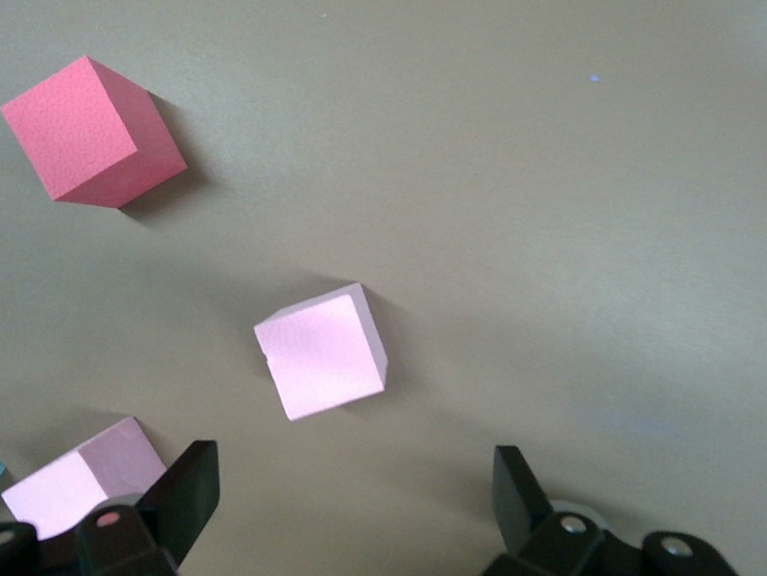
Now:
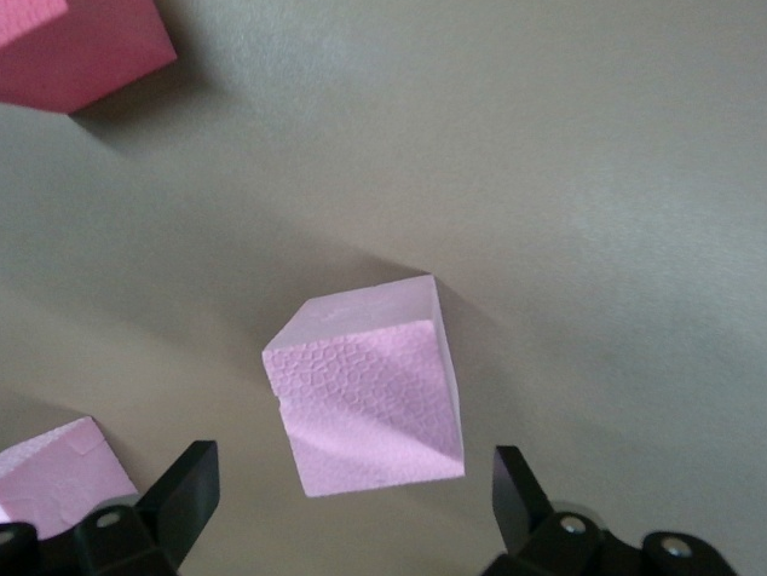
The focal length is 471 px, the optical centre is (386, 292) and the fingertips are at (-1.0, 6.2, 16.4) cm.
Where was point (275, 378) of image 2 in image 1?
[263, 342]
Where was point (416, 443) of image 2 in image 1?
[351, 372]
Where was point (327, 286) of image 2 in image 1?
[292, 298]
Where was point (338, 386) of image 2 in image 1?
[301, 342]
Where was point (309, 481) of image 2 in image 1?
[290, 407]
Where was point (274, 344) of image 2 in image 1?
[261, 323]
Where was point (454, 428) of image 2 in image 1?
[373, 361]
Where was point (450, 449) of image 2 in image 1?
[372, 374]
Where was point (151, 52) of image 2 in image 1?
[172, 166]
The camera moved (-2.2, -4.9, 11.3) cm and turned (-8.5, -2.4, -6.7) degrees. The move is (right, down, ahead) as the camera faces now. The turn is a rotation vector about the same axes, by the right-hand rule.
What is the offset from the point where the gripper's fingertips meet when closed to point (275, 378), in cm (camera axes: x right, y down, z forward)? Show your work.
Match in image 1: (263, 342)
Lens distortion: small
Without the rotation = (263, 342) rotated by (8.5, 2.4, 6.7) degrees = (283, 259)
Shift in y = 259 - 378 = -119 px
Pixels from centre = 259 - 292 = -33 px
Depth = (focal length * move down - pixels from centre * move ahead) / shift = (471 * (-4.9) - (-33) * 11.3) / (-119) = (-2307.9 - (-372.9)) / (-119) = -1935 / (-119) = 16.3 cm
Right of the camera = (x - centre x) * depth / focal length = (275 - 386) * 16.3 / 471 = -3.8 cm
Down from the camera = (y - centre y) * depth / focal length = (378 - 292) * 16.3 / 471 = 3.0 cm
From the fingertips = (right, down, depth) - fingertips = (-3.8, 3.0, 16.3) - (-1.0, 6.2, 16.4) = (-2.8, -3.2, -0.1) cm
Between the fingers? no
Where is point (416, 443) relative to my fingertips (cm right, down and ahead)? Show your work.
Match in image 1: (351, 372)
Lens distortion: small
Without the rotation = (351, 372) rotated by (8.5, 2.4, 6.7) degrees = (366, 298)
Shift in y = 298 - 443 = -145 px
Pixels from centre = 298 - 292 = 6 px
Depth = (focal length * move down - pixels from centre * move ahead) / shift = (471 * (-4.9) - 6 * 11.3) / (-145) = (-2307.9 - 67.8) / (-145) = -2375.7 / (-145) = 16.4 cm
Right of the camera = (x - centre x) * depth / focal length = (416 - 386) * 16.4 / 471 = 1.0 cm
Down from the camera = (y - centre y) * depth / focal length = (443 - 292) * 16.4 / 471 = 5.3 cm
From the fingertips = (right, down, depth) - fingertips = (1.0, 5.3, 16.4) - (-1.0, 6.2, 16.4) = (2.0, -0.9, 0.0) cm
Between the fingers? maybe
